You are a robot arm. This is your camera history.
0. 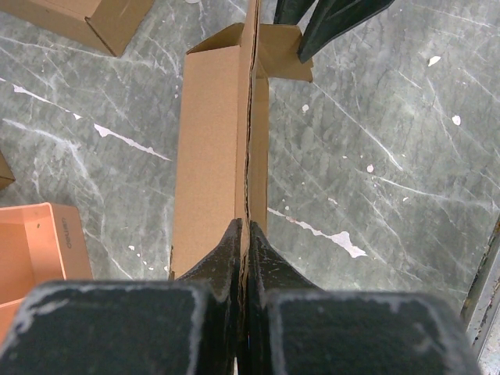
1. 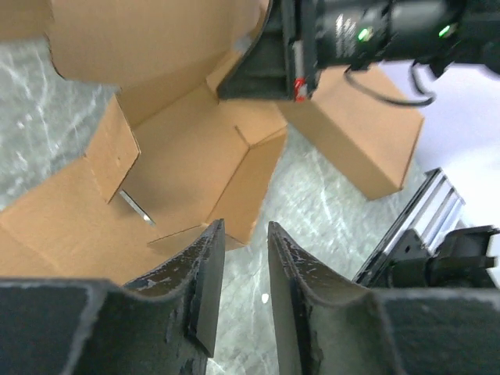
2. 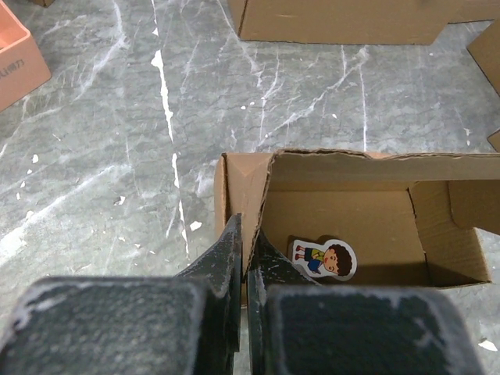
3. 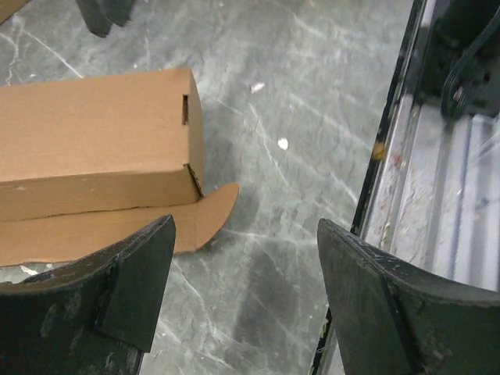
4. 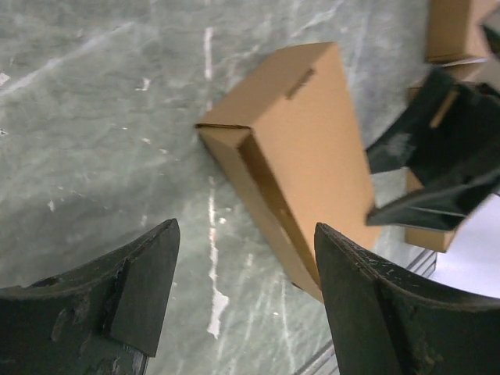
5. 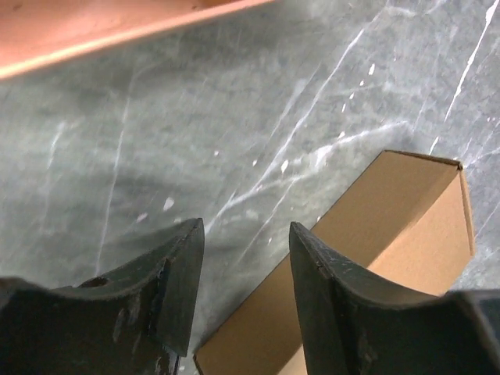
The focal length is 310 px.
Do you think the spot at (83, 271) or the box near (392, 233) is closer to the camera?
the spot at (83, 271)
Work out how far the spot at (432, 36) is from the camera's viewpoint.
About 0.205 metres from the camera.
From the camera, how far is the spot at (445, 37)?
Somewhere near 0.212 metres.
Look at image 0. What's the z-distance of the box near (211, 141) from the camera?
0.235 metres, roughly.
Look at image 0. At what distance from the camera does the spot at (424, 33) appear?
That's 0.339 metres.
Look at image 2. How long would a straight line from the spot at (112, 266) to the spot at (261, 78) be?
About 0.217 metres.
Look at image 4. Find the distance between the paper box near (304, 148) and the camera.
It's roughly 0.183 metres from the lens.
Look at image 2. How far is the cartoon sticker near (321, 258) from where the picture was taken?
0.227 metres, roughly.
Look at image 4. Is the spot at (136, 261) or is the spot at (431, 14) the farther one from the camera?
The farther one is the spot at (431, 14).
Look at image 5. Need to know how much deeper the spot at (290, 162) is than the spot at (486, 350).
0.140 metres more distance.
